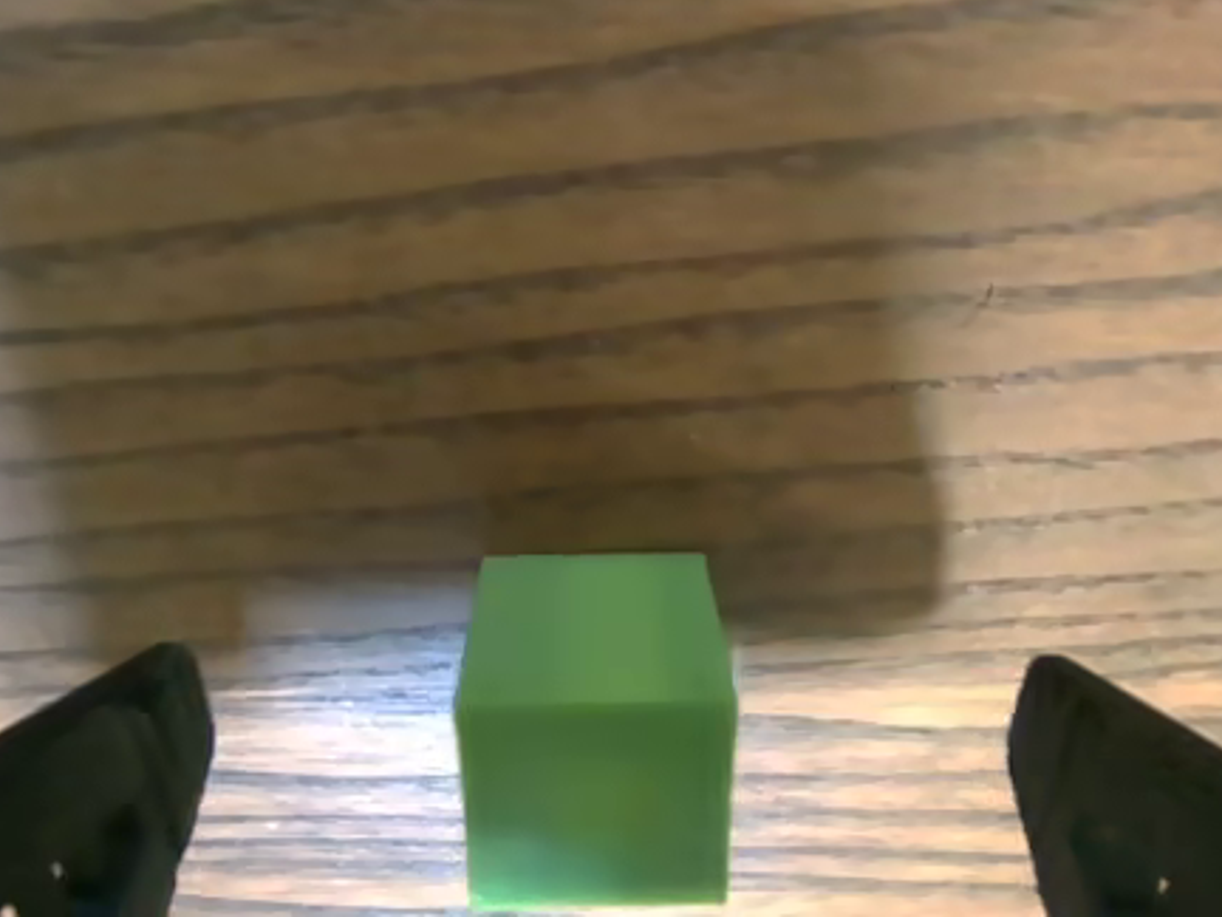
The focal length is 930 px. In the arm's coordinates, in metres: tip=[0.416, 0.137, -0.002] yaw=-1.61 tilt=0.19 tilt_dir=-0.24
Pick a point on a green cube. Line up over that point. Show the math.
Green cube: at (595, 720)
Going straight down, the gripper lands at: (606, 701)
Offset right in the picture ~ -0.002 m
Offset up in the picture ~ 0.009 m (as if seen from straight overhead; perspective puts the point's pixel below the landing spot)
Picture right, in the arm's axes = (cos(yaw), sin(yaw)) = (cos(-1.61), sin(-1.61)) = (-0.039, -0.999)
Picture up, in the arm's axes = (-sin(yaw), cos(yaw)) = (0.999, -0.039)
Move = offset right * picture right + offset up * picture up = -0.002 * (-0.039, -0.999) + 0.009 * (0.999, -0.039) = (0.009, 0.002) m
Goal = tip + move = (0.416, 0.137) + (0.009, 0.002) = (0.425, 0.139) m
Distance to move = sqrt(0.009**2 + 0.002**2) = 0.009 m
Lined up to begin with (within 0.02 m)? 0.009 < 0.02, so yes
